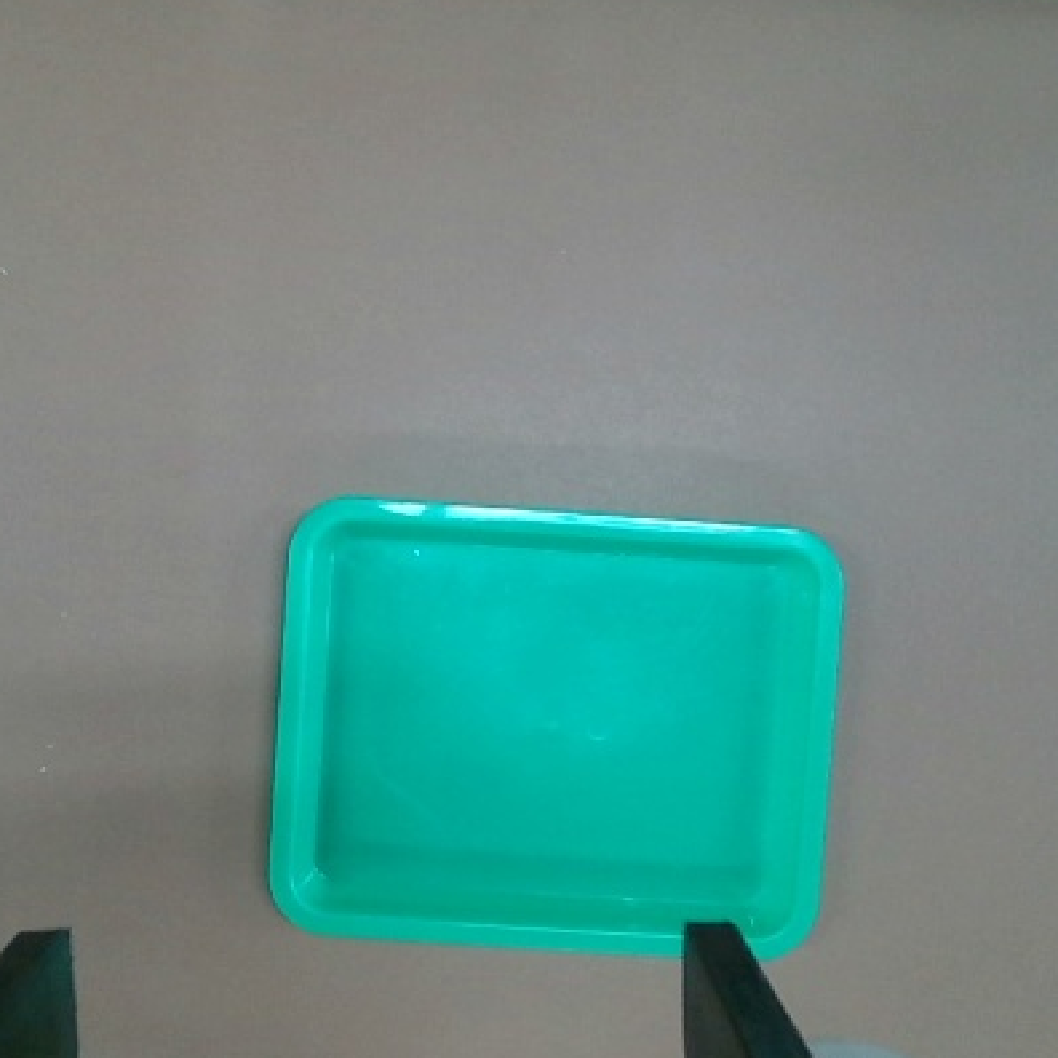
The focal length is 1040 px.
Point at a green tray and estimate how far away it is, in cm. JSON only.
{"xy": [557, 738], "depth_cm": 64.6}
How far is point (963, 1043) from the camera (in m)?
0.654
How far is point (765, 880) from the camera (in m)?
0.647
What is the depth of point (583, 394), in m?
0.639
